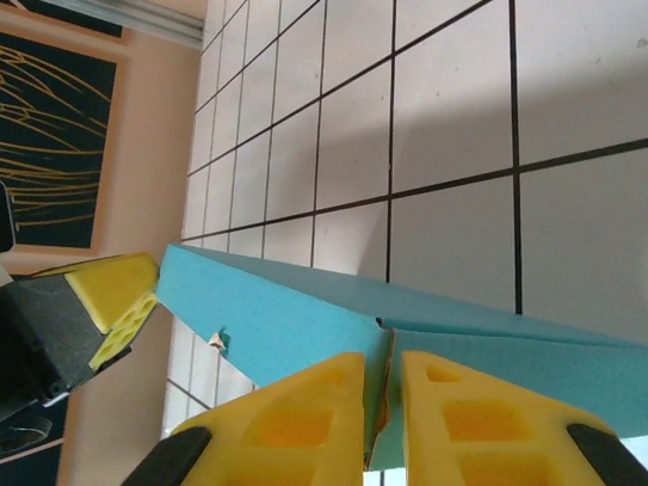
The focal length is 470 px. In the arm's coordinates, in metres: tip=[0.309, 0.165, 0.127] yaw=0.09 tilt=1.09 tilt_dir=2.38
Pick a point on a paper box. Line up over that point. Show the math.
Paper box: pixel (288, 318)
Where the gripper would land: (539, 364)
Error right in the image ≈ -0.045 m
Error up in the image ≈ 0.013 m
Image right, in the arm's axes = (cos(yaw), sin(yaw)) = (cos(0.09), sin(0.09)) = (0.996, 0.090)
Image up, in the arm's axes = (-sin(yaw), cos(yaw)) = (-0.090, 0.996)
Move = error right × image right + error up × image up = -0.045 × (0.996, 0.090) + 0.013 × (-0.090, 0.996) = (-0.046, 0.009) m
New position = tip + move = (0.309, 0.165) + (-0.046, 0.009) = (0.263, 0.174) m
Distance to move = √((-0.046)² + 0.009²) = 0.047 m
Already lined up (within 0.02 m)? 0.047 ≥ 0.02, so no
